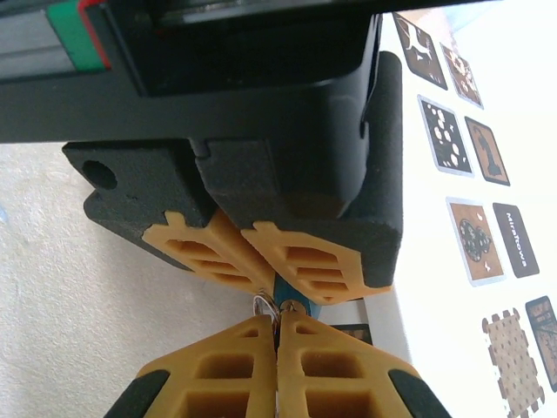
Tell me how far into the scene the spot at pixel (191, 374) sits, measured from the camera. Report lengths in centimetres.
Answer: About 6.4 cm from the camera.
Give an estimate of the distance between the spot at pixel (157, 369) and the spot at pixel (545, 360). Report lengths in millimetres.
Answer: Approximately 182 mm.
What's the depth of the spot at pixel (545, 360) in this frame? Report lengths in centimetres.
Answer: About 16.0 cm from the camera.
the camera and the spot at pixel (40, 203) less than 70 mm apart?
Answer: no
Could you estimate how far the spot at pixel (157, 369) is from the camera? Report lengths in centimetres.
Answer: Somewhere near 6.4 cm.
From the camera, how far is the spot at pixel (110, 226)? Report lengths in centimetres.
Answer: Estimated at 7.2 cm.
